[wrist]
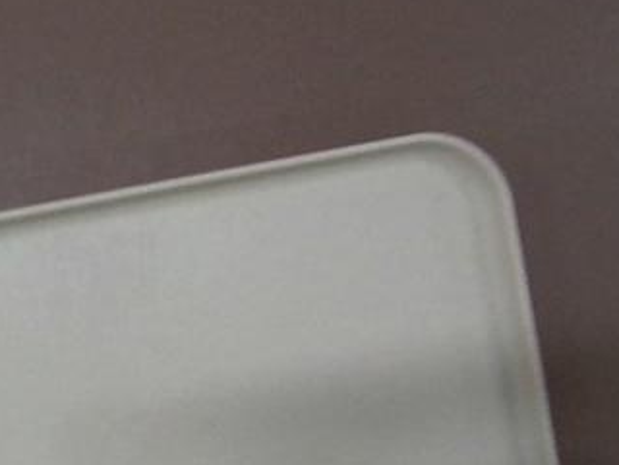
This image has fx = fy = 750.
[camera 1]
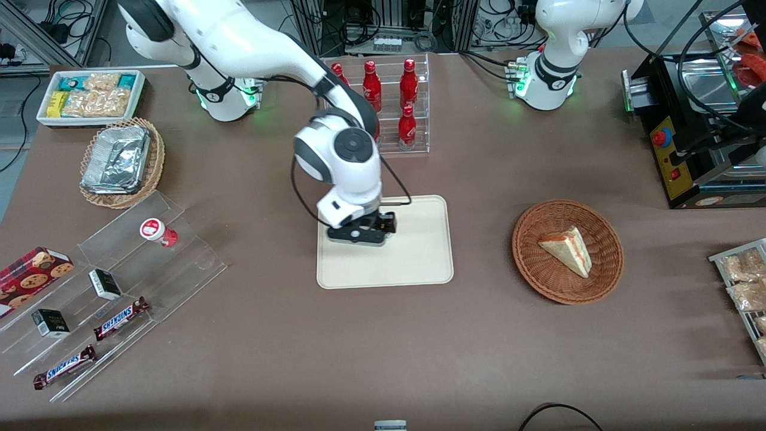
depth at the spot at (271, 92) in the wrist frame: 32.5 centimetres.
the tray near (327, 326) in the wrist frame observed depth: 31.9 centimetres.
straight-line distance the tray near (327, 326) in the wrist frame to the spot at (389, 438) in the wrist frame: 5.5 centimetres.
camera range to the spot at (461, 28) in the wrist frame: 33.6 centimetres.
